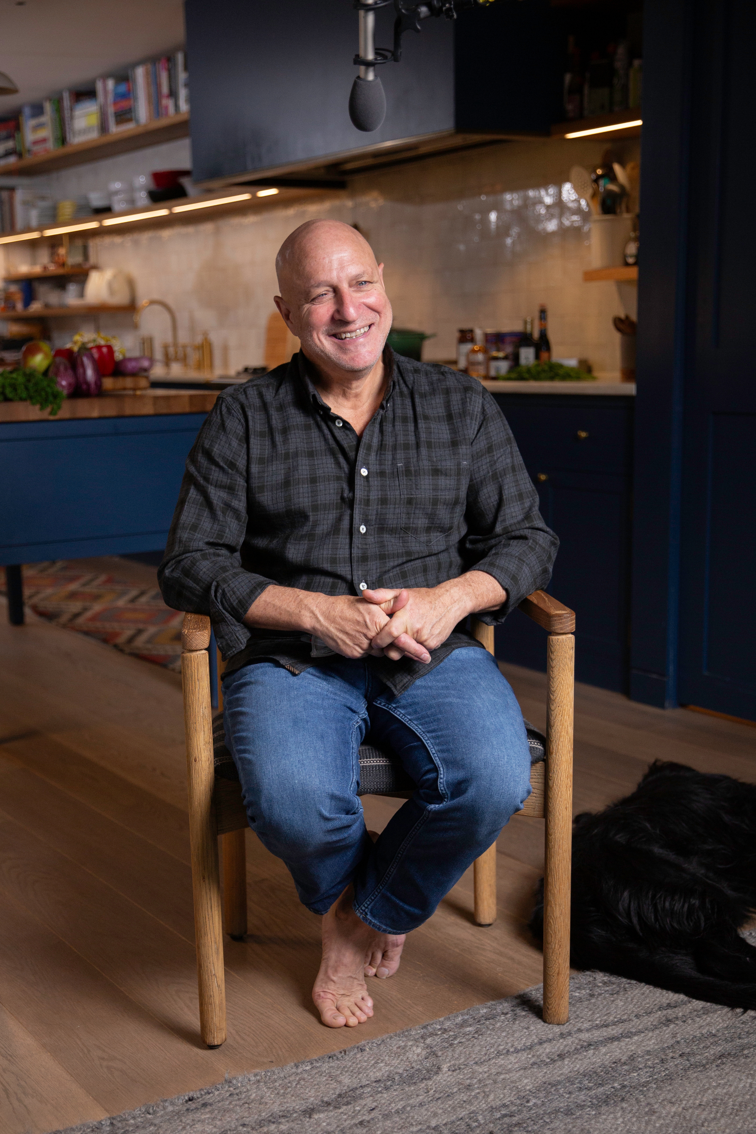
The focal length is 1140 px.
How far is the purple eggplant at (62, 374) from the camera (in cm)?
316.2
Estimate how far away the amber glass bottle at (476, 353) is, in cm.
412.5
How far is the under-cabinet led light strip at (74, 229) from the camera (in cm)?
666.8
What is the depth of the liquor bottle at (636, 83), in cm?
346.7
